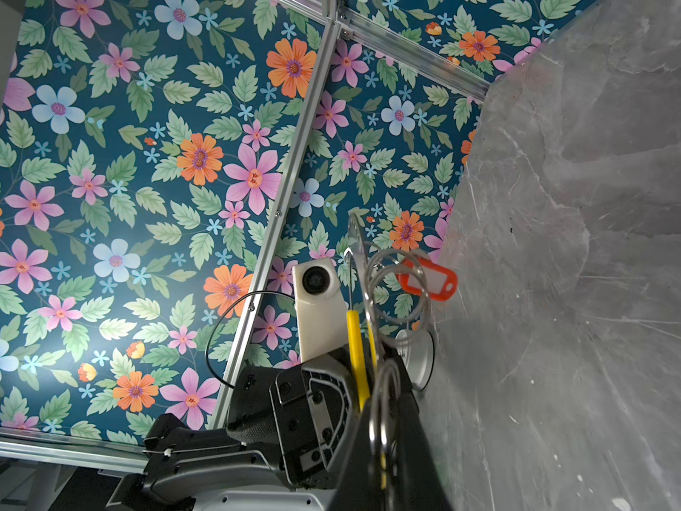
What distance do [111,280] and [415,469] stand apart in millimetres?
828

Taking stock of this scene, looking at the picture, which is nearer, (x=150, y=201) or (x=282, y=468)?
(x=282, y=468)

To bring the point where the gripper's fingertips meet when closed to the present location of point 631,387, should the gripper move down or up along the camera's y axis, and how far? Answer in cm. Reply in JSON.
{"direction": "down", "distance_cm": 5.7}

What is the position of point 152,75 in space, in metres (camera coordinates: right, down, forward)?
(-0.389, -0.358, 0.672)

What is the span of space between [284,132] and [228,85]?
0.478ft

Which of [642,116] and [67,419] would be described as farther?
[67,419]

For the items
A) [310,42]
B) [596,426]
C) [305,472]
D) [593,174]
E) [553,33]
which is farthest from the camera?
[310,42]

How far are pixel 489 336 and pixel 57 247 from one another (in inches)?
34.18

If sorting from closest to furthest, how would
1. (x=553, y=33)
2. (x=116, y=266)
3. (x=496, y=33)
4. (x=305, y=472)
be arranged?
1. (x=305, y=472)
2. (x=553, y=33)
3. (x=496, y=33)
4. (x=116, y=266)

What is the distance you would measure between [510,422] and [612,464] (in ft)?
0.40

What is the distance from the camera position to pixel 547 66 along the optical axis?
1.375ft

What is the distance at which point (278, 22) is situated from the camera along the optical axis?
2.173 ft

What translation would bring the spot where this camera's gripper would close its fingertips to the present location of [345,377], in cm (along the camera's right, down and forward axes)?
(-1.0, 1.5, 6.8)

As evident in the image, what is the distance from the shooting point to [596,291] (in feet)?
0.83

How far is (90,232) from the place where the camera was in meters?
0.71

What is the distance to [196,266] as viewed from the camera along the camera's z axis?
722 mm

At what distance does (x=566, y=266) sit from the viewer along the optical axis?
0.973ft

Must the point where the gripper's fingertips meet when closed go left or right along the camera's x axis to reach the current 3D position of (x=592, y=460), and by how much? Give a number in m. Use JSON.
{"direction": "right", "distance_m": 0.207}

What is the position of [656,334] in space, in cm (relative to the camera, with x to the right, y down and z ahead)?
(25.7, 6.1, 19.5)

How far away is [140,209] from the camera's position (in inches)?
27.74

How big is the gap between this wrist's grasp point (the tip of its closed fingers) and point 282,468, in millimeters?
170

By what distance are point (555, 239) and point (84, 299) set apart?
0.91 meters

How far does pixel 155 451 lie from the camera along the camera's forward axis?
368 millimetres

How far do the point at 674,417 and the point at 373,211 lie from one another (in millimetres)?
610

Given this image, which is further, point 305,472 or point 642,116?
point 642,116

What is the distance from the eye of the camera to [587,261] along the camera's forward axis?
272 mm

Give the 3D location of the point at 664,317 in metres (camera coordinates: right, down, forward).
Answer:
(0.261, 0.048, 0.193)
